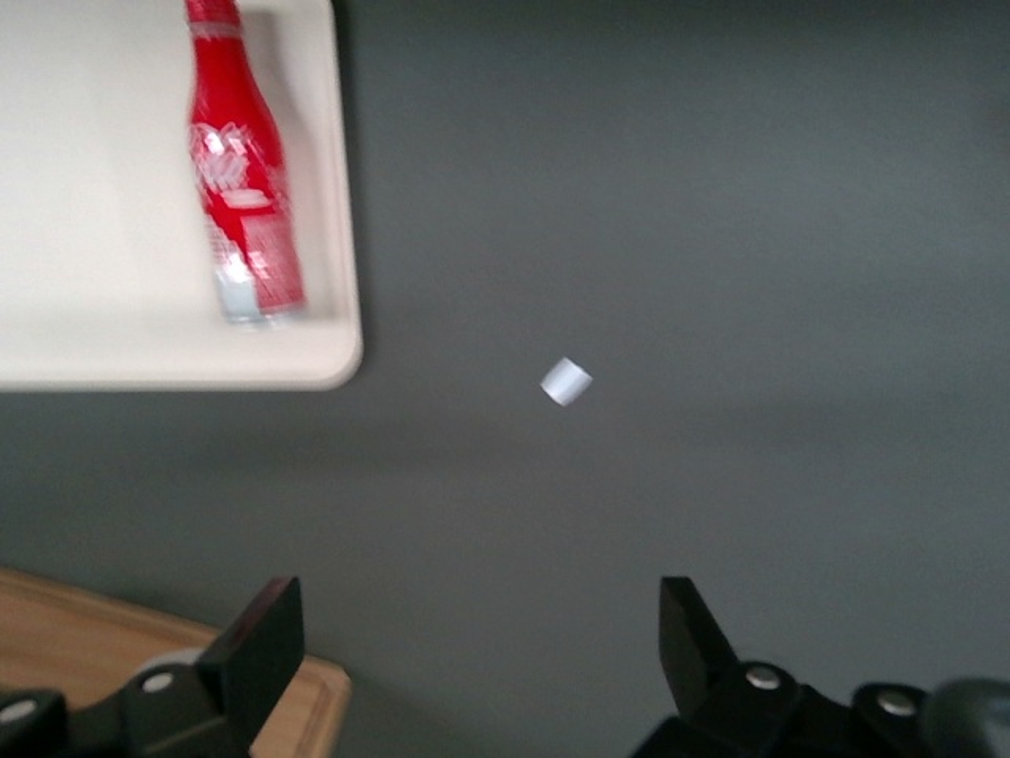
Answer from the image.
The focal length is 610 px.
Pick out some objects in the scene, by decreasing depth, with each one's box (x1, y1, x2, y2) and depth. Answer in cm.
- brown wooden board: [0, 570, 350, 758]; 45.2 cm
- white tray: [0, 0, 361, 390]; 40.6 cm
- red bottle: [186, 0, 306, 322]; 33.9 cm

